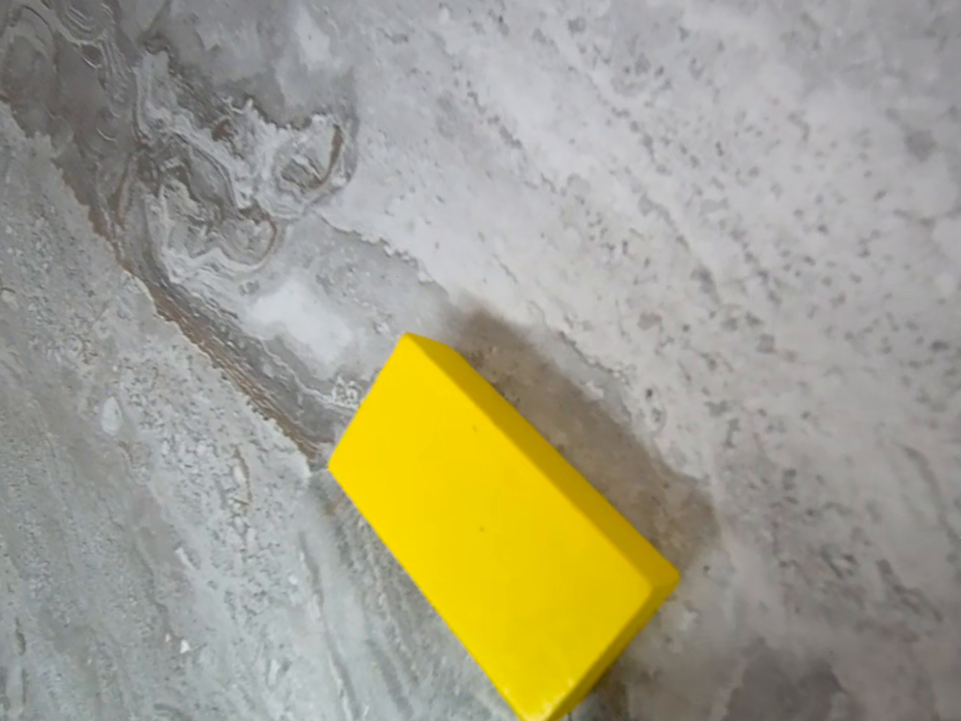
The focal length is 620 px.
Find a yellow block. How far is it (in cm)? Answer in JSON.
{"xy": [535, 569], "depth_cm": 9.3}
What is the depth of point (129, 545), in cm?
17.3
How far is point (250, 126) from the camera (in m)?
0.16
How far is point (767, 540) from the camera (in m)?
0.09
